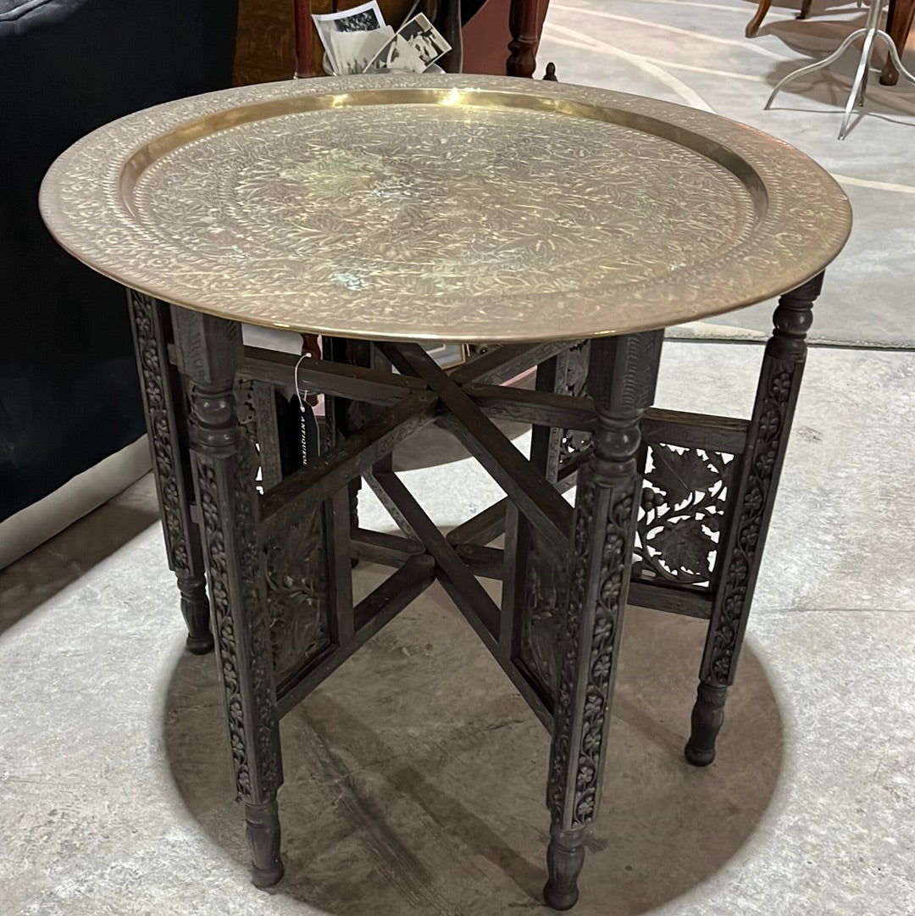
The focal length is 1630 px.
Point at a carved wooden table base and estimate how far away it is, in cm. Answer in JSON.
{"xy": [548, 560], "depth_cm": 122.0}
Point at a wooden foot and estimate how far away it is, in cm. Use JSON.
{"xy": [263, 843], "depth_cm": 125.8}
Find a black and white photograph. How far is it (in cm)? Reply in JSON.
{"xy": [413, 47], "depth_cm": 167.1}
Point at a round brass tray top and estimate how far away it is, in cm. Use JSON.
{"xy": [447, 207], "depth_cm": 118.1}
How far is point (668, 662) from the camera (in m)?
1.53
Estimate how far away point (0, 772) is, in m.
1.37
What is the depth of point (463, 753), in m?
1.41
